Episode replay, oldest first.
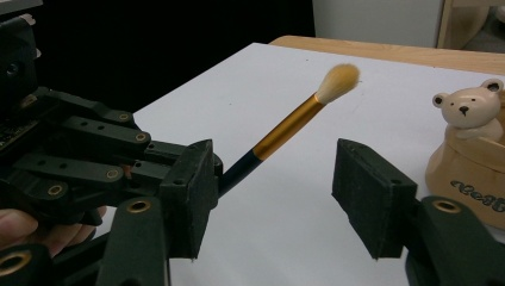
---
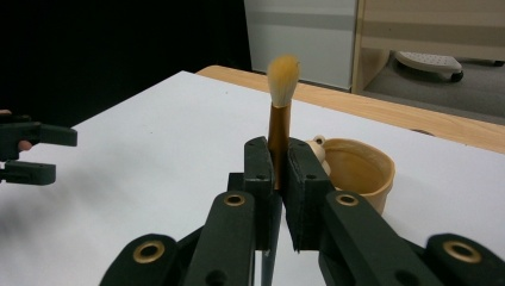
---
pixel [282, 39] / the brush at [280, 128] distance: 1589 millimeters
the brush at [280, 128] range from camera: 95 millimeters
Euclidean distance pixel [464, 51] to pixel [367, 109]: 1020 millimeters
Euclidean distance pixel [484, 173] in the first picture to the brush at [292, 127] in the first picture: 156 millimeters
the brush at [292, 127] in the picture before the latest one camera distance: 93 millimeters
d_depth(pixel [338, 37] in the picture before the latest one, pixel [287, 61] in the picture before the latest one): 1040 millimeters
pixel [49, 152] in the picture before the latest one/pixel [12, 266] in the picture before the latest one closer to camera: pixel [12, 266] in the picture before the latest one
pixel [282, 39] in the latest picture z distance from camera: 1548 millimeters
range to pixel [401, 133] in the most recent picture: 356 millimeters
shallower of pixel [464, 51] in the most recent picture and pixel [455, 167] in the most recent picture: pixel [455, 167] in the most recent picture
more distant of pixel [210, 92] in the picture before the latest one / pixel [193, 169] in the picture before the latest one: pixel [210, 92] in the picture before the latest one
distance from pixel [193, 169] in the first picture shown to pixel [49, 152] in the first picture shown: 105 millimeters
